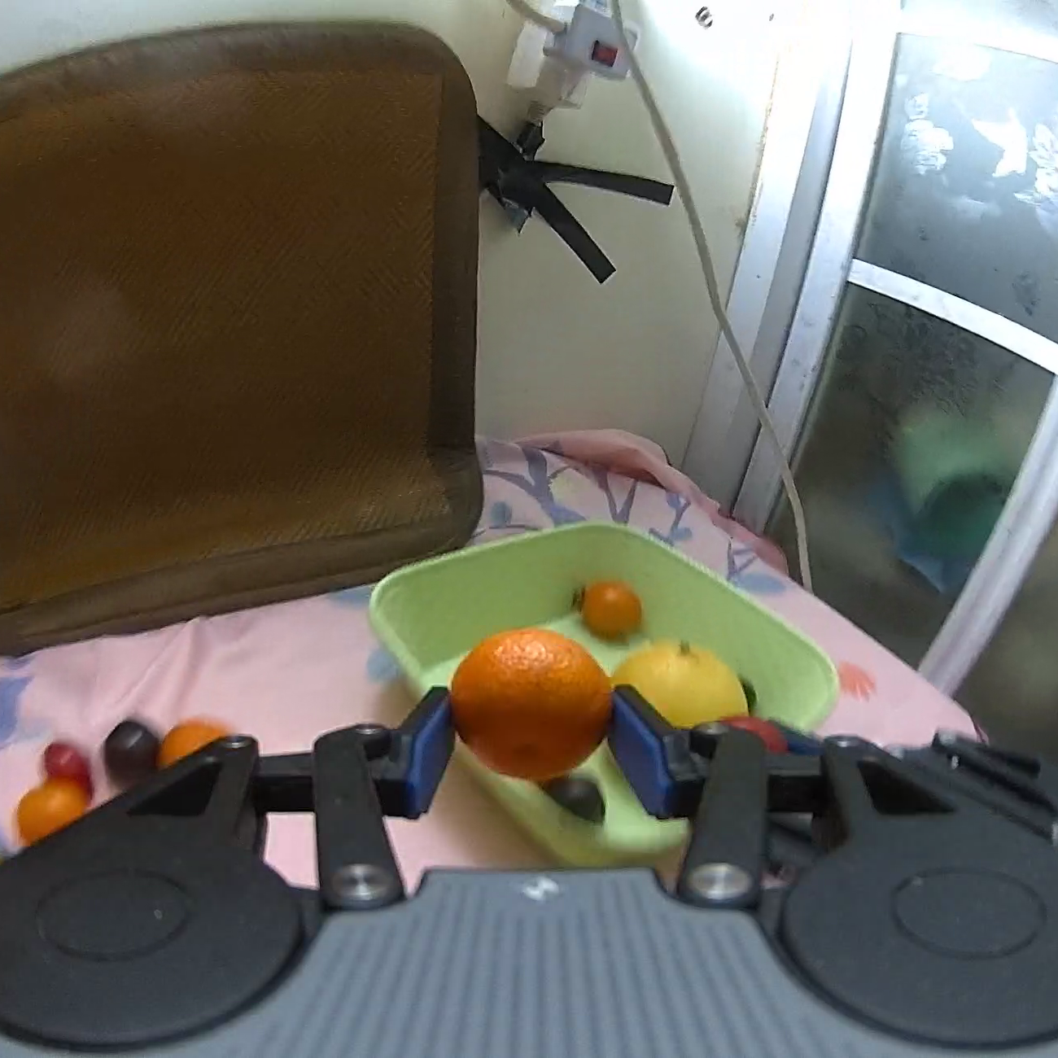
Can you tell me if the small orange fruit at (608, 604) is too wide for a gripper that opens to 0.018m?
=> Yes.
In the camera's frame, what displacement brings the green tray at (432, 611) to where the small orange fruit at (608, 604) is? Give left/right, up/down and forward/back.
=> 0.09m to the right, 0.00m up, 0.04m forward.
